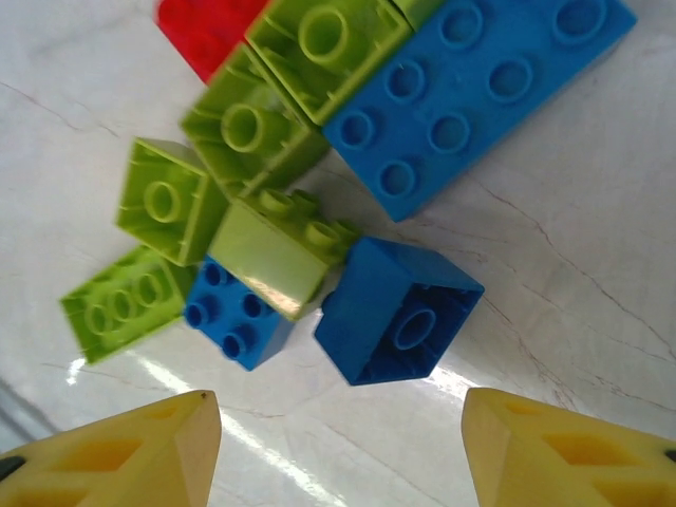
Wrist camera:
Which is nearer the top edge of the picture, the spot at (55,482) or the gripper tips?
The gripper tips.

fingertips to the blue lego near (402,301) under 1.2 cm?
No.

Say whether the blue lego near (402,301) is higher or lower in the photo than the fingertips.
Higher.

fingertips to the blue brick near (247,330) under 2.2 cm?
No.

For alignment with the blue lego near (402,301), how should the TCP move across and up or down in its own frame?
Right by 1.4 cm and up by 2.1 cm.

